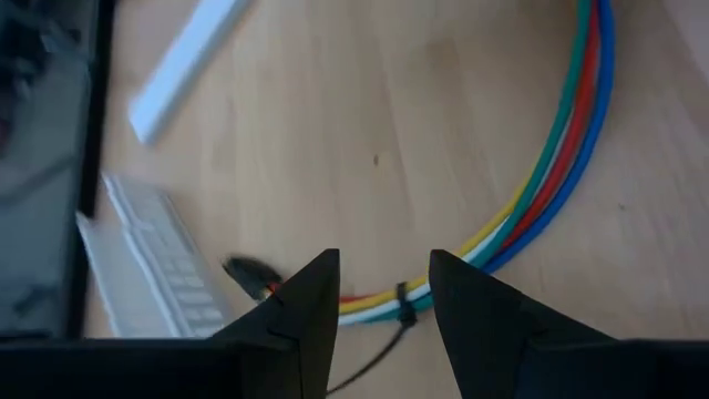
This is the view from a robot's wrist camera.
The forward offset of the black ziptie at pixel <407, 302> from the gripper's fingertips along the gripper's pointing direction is 49 millimetres.
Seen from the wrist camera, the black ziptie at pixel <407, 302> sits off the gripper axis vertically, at 48 millimetres down.
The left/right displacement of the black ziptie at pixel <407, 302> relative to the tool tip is 14 millimetres to the right.
